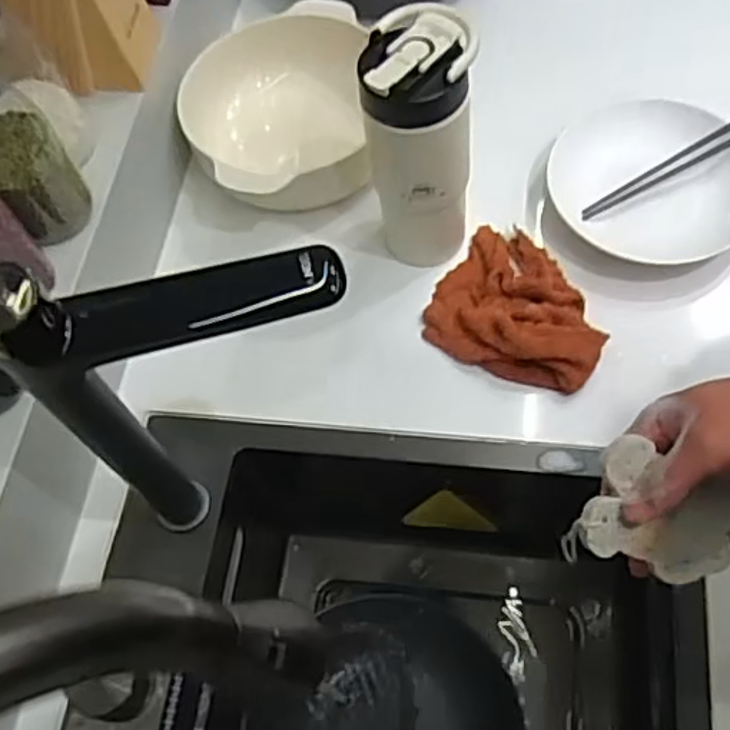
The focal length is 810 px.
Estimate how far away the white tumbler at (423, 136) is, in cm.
67.5
